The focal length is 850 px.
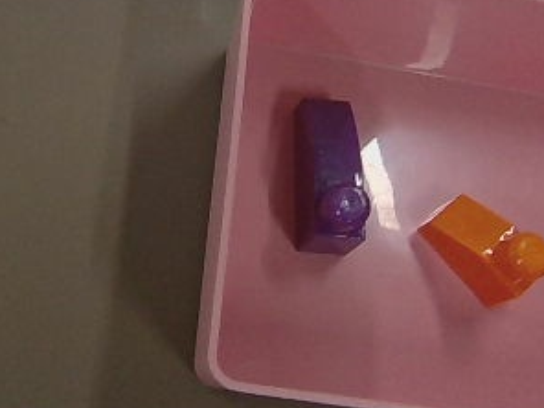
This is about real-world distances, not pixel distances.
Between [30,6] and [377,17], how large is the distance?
21.9 cm

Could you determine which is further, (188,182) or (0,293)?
(188,182)

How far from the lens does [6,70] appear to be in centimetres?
51.3

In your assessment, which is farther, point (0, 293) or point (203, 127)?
point (203, 127)

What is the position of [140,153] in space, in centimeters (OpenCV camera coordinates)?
(-8.0, -3.1, 51.8)

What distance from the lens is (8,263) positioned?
1.578ft

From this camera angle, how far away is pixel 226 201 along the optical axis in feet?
1.361

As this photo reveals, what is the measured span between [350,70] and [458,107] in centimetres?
7.7

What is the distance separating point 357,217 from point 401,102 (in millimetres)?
123

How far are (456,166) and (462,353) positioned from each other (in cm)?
11.9

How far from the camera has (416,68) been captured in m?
0.574

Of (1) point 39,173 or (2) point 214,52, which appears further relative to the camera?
(2) point 214,52

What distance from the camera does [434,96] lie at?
0.575 meters

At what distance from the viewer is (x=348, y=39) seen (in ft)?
1.788

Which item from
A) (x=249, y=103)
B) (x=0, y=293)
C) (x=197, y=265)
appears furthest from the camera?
(x=249, y=103)

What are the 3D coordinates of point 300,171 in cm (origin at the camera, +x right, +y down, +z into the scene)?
(1.7, -2.0, 52.2)

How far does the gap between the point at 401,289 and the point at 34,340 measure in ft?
0.718

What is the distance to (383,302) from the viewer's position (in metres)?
0.525

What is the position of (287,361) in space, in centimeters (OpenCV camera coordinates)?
(0.8, 9.0, 50.0)

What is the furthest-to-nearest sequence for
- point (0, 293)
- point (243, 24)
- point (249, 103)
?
1. point (249, 103)
2. point (0, 293)
3. point (243, 24)

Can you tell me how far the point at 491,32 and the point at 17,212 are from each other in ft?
1.001

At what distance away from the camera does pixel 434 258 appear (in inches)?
21.31

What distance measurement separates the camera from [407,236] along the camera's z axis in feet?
1.777
